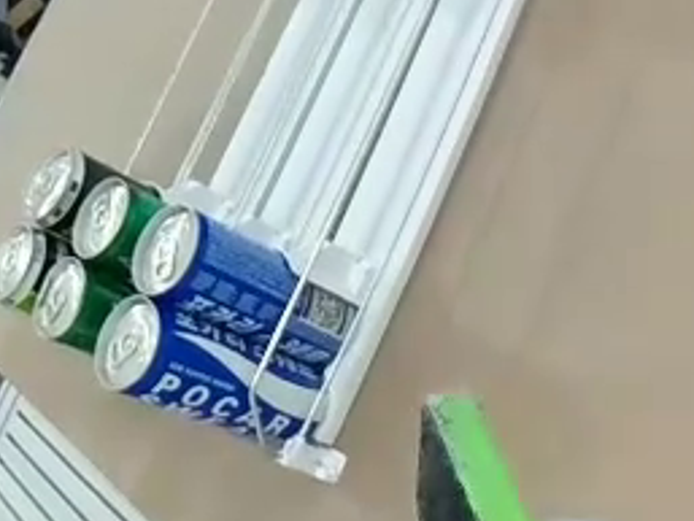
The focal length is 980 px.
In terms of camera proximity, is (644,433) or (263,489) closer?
(644,433)

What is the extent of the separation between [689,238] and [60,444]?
0.75m

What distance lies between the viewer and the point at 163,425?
0.69 meters

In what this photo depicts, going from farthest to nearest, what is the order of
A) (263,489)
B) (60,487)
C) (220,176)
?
1. (60,487)
2. (220,176)
3. (263,489)

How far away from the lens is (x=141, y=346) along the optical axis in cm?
49.7

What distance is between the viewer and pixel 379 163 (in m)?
0.63

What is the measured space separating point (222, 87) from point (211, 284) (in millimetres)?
323

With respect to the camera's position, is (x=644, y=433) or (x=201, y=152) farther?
(x=201, y=152)

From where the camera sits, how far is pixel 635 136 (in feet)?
1.69

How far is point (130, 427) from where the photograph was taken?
2.314ft

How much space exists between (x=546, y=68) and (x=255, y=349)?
238mm

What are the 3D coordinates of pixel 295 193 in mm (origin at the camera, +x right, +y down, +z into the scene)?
(-35, -46, 673)

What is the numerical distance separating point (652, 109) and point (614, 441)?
179 mm

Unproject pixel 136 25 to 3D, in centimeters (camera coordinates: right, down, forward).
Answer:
(-20.7, -23.3, 93.7)

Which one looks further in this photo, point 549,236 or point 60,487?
point 60,487

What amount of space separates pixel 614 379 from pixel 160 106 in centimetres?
51.4

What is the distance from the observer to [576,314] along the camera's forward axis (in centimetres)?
50.3

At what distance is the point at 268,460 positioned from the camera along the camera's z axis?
23.98 inches

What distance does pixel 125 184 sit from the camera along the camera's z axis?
0.57m

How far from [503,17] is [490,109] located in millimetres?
61

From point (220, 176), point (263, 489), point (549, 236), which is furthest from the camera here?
point (220, 176)

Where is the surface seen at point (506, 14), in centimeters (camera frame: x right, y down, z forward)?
(10.2, -15.2, 59.9)

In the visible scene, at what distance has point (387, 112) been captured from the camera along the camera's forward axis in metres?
0.64
